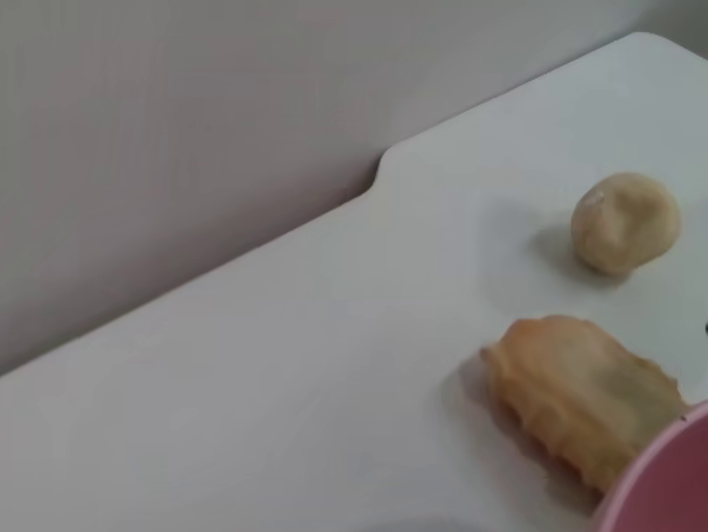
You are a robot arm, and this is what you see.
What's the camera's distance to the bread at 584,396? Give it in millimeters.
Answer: 376 mm.
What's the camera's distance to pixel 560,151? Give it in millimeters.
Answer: 600 mm.
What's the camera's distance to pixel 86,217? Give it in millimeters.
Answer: 379 mm.
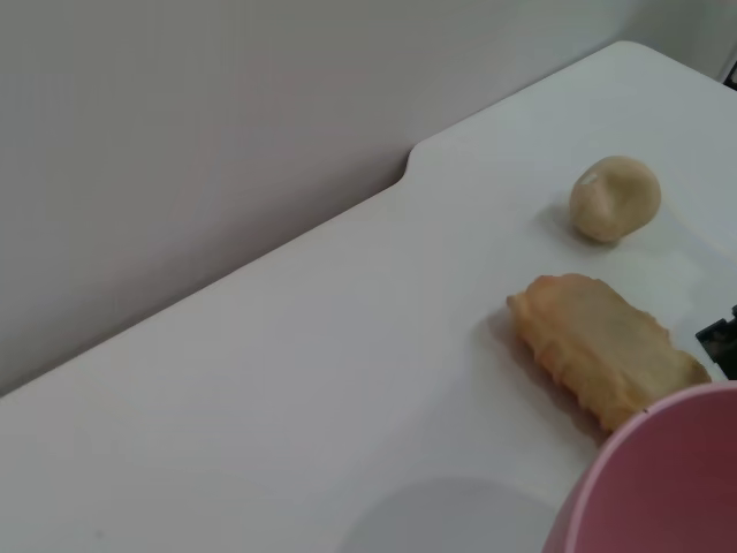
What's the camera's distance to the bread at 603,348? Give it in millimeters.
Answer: 370 mm.
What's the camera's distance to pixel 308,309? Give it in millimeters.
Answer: 410 mm.
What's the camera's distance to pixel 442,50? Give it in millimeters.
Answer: 505 mm.
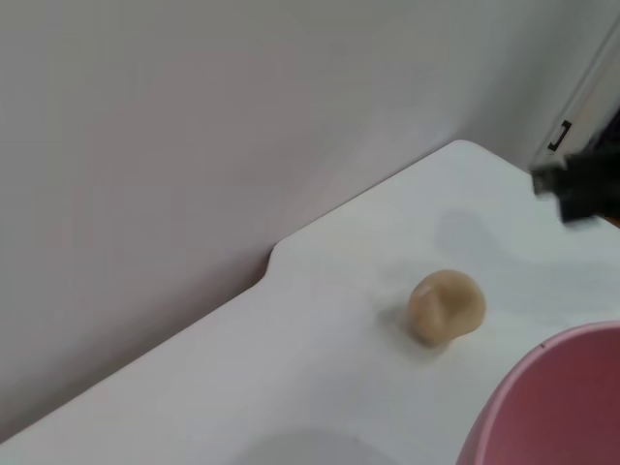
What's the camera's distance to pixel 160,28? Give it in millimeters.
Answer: 283 mm.
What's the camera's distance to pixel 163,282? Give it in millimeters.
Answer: 416 mm.
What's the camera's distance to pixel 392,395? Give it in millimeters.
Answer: 428 mm.
